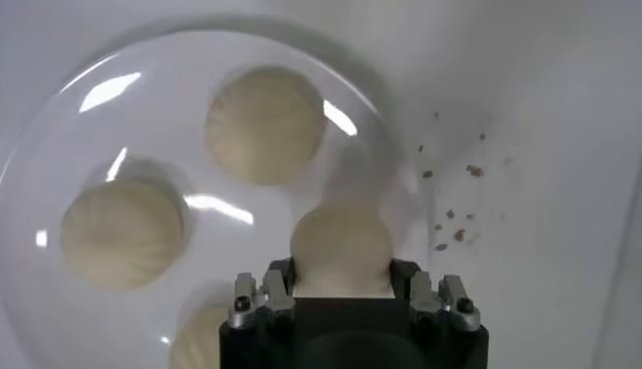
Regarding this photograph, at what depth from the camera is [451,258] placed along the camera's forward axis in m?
0.299

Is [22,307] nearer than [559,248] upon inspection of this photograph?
Yes

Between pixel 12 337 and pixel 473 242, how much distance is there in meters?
0.386

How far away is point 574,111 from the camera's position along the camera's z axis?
296 millimetres

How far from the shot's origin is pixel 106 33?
0.855 feet

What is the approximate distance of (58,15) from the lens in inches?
10.14

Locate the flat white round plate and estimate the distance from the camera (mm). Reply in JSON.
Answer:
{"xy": [55, 150], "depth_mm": 245}

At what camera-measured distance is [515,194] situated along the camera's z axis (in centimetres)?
29.9

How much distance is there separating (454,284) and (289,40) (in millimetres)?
213

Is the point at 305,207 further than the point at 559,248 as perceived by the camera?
No

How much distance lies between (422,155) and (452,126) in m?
0.035

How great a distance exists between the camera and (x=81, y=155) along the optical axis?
0.252 m

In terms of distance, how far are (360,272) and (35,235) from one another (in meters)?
0.243

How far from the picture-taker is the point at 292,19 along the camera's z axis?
0.884 feet

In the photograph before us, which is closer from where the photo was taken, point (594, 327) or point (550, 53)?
point (550, 53)

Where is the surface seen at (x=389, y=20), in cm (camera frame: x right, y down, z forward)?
(5.6, -13.3, 27.5)

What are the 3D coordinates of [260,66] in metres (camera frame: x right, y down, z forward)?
(-0.044, -0.086, 0.251)

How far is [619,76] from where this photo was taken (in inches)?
11.65
